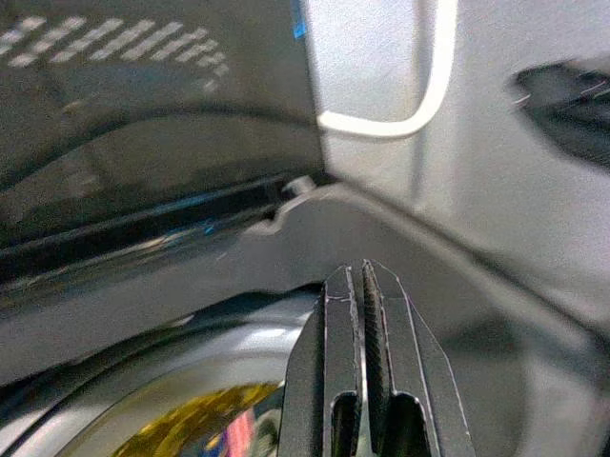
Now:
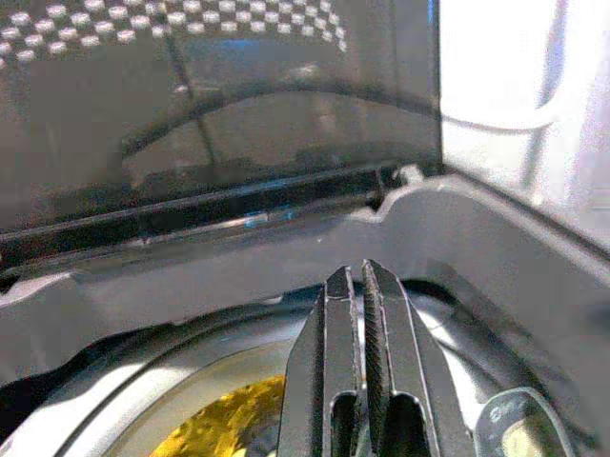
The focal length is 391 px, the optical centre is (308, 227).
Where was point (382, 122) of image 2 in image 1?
[271, 138]
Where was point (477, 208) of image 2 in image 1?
[360, 210]
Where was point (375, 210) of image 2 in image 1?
[272, 222]
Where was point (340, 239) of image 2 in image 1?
[243, 252]
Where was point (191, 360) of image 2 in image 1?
[101, 395]
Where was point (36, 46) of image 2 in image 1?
out of view
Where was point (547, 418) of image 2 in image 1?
hidden
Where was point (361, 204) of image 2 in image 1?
[259, 217]
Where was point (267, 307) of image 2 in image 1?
[176, 329]
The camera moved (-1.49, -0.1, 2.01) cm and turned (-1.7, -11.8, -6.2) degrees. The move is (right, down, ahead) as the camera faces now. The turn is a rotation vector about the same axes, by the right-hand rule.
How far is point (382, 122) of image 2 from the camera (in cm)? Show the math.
Match in image 1: (271, 138)
Lens distortion: small
Without the rotation = (271, 138) rotated by (1.7, 11.8, 6.2) degrees = (362, 126)
Disparity in x = 362 - 382 = -20 px
Pixels from centre = 362 - 308 = 54 px
Depth = (focal length * move right - pixels from centre * move ahead) / disparity = (391 * (-1.49) - 54 * 2.01) / (-20) = (-582.59 - 108.54) / (-20) = -691.13 / (-20) = 34.6 cm
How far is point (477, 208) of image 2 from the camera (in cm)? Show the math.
Match in image 1: (360, 210)
Lens distortion: small
Without the rotation = (360, 210) rotated by (1.7, 11.8, 6.2) degrees = (448, 208)
Disparity in x = 448 - 477 = -29 px
Pixels from centre = 448 - 308 = 140 px
Depth = (focal length * move right - pixels from centre * move ahead) / disparity = (391 * (-1.49) - 140 * 2.01) / (-29) = (-582.59 - 281.4) / (-29) = -863.99 / (-29) = 29.8 cm
